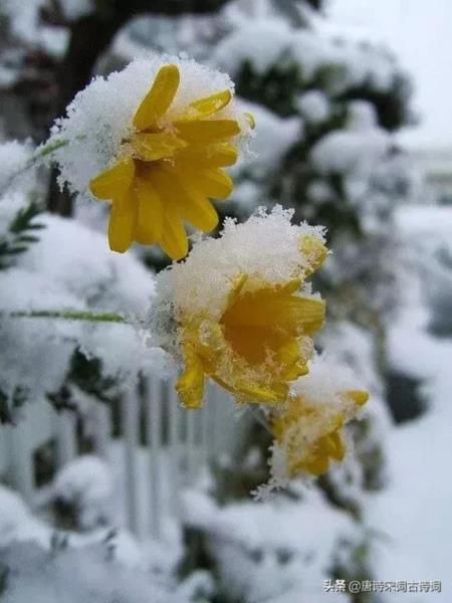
Operator: What distance is the surface at <222, 315> from the camera at (cm)?
Robot: 24.9
Operator: is the drooping flower head at <158, 149> nearer to camera compared to the green stem at <71, 316>
Write 1 for yes and 0 for no.
Robot: 1
Operator: I want the one farther from the camera, the surface at <120, 168> or the surface at <312, 401>.
Robot: surface at <312, 401>
Operator: From where this photo was taken, how far away is the surface at <236, 284> (cm)?
Robot: 24.6
